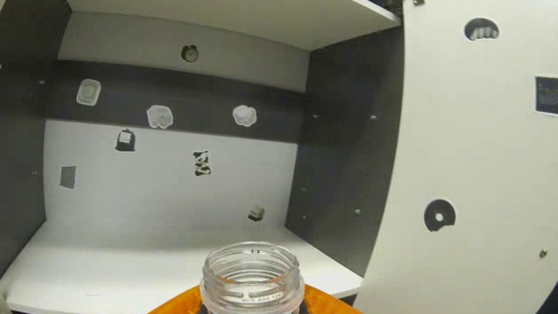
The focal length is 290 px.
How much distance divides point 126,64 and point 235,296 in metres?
0.478

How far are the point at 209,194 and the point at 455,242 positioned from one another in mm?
430

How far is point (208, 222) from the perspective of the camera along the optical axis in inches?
21.25

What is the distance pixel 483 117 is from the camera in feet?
0.811

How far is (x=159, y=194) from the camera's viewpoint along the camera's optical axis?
48.6cm

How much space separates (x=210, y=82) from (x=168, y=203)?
26.9cm

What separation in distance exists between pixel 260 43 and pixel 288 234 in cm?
44.3

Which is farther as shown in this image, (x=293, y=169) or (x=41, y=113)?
(x=293, y=169)

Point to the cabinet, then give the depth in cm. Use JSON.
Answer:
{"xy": [184, 103], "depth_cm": 48.1}

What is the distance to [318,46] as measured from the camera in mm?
544

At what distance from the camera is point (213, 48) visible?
1.596ft

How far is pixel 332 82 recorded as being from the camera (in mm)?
511

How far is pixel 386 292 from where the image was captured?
0.314 meters

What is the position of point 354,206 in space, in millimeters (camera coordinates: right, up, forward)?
(119, -87, 426)

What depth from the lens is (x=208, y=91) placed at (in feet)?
1.630

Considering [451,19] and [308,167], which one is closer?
[451,19]

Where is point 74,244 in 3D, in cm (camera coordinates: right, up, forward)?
(-32.0, -15.8, 34.1)
